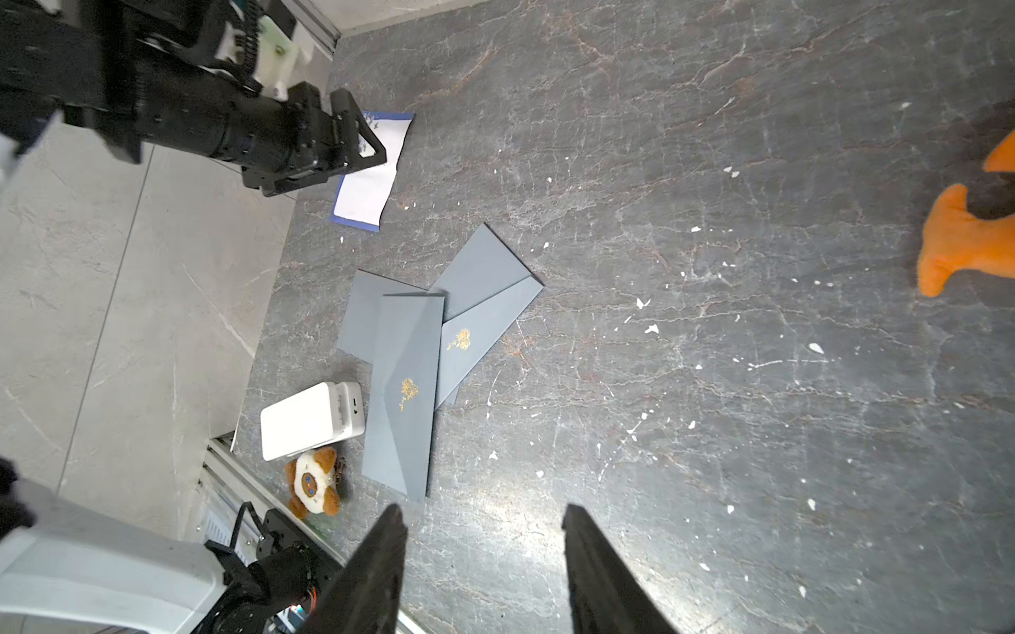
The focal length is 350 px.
If you measured the white box with a tape, what would you get along its longest side? Give it in m.
Answer: 0.144 metres.
What does the small plush at (315,469) measure across? Give it in m.
Answer: 0.063 metres.
Before I pick it up, is the white box wider than 0.09 metres? Yes or no?
Answer: No.
What is the distance between the camera and the grey envelope at (403,381)? Give it in m.
Answer: 0.440 metres.
